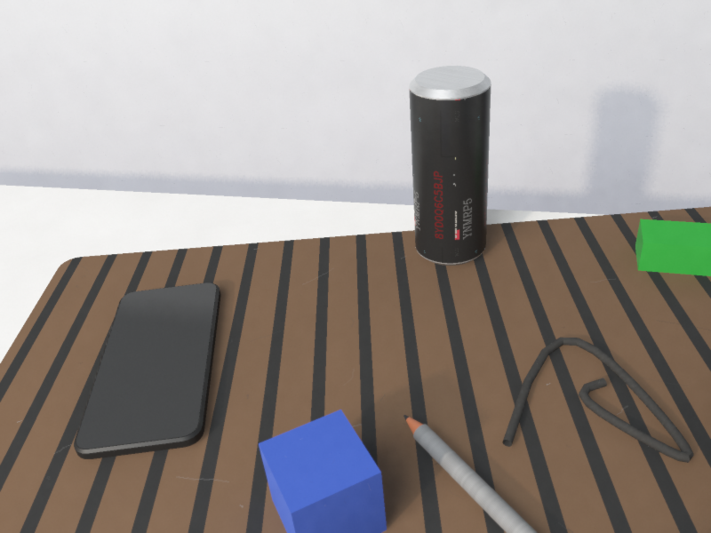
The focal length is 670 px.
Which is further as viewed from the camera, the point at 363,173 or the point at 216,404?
the point at 363,173

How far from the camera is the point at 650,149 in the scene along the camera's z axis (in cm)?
77.5

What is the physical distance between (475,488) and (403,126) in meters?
0.577

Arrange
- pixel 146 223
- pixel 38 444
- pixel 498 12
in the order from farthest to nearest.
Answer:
1. pixel 498 12
2. pixel 146 223
3. pixel 38 444

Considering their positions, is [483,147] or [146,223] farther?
[146,223]

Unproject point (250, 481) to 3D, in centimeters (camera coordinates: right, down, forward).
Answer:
(-5.5, 11.2, 35.3)

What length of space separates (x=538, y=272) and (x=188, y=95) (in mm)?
576

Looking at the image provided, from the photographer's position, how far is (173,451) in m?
0.374

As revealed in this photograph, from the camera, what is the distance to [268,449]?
0.314 m

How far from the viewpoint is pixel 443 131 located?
1.420 ft

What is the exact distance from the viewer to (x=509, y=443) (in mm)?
358

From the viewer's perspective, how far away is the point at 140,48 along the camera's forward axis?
0.857 metres

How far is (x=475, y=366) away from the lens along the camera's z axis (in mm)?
409

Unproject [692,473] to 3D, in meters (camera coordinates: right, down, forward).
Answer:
(0.167, 0.103, 0.335)

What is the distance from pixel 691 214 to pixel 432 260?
21.1 centimetres

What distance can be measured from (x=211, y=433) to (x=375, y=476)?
124 mm

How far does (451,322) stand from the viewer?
17.46 inches
